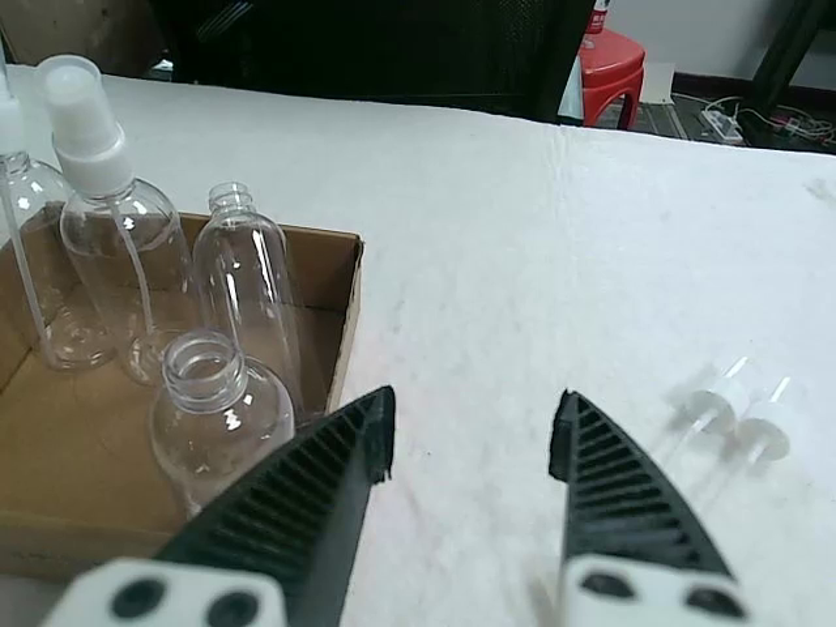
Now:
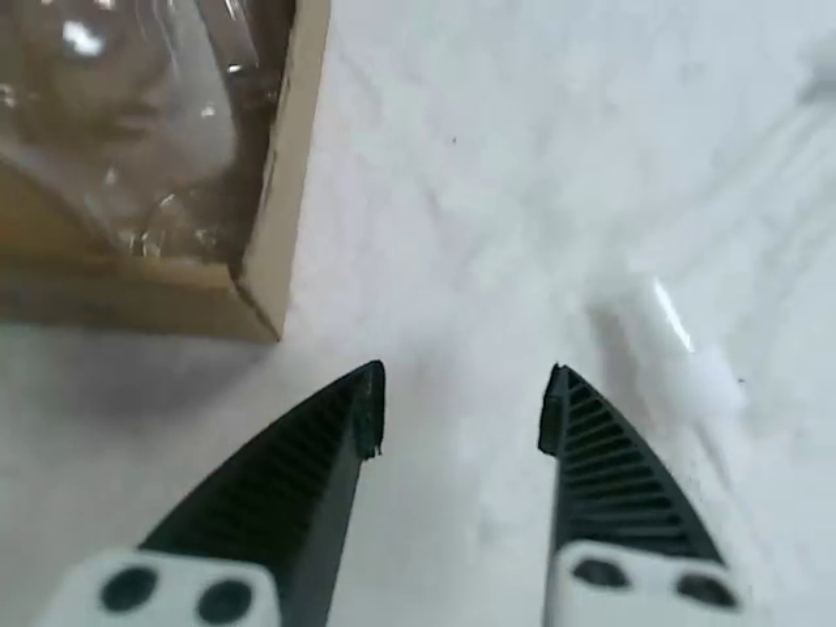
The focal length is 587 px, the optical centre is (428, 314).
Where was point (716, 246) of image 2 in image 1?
hidden
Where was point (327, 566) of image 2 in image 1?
on the gripper
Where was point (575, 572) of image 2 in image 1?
on the gripper
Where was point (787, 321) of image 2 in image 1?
hidden
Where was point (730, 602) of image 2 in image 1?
on the gripper
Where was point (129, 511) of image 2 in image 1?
out of view
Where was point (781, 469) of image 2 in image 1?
out of view
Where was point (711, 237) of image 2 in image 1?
hidden
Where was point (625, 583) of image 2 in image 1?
on the gripper
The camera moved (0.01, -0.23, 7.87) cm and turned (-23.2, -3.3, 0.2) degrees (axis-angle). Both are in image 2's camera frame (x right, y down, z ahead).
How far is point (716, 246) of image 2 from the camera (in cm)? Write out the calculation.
Same point in image 1: hidden, so can't triangulate
Estimated depth ≈ 22.8 cm
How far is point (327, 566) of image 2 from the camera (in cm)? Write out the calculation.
Same point in image 1: it moves with the camera, so can't triangulate
Estimated depth ≈ 9.8 cm
